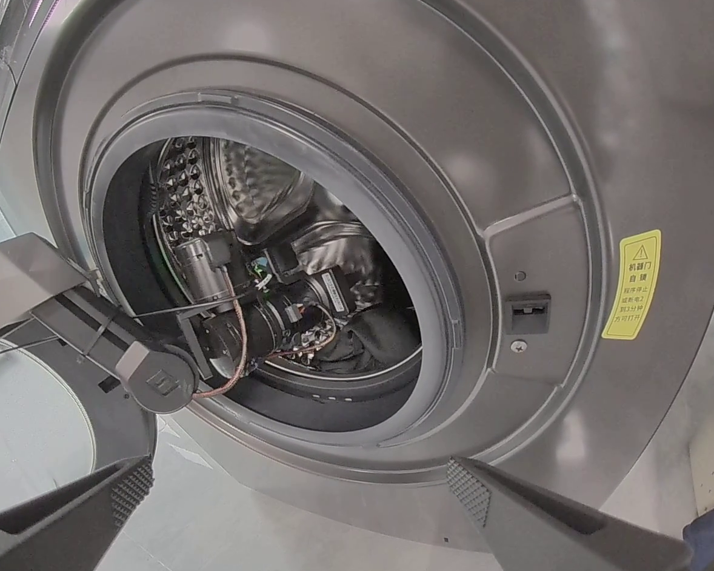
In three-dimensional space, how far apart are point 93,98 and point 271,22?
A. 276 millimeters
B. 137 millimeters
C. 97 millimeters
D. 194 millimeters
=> B
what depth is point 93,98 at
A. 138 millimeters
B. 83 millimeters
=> A
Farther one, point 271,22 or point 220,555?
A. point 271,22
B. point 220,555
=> B
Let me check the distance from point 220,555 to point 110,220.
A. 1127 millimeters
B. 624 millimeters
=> B
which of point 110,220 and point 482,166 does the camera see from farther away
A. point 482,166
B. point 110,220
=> B
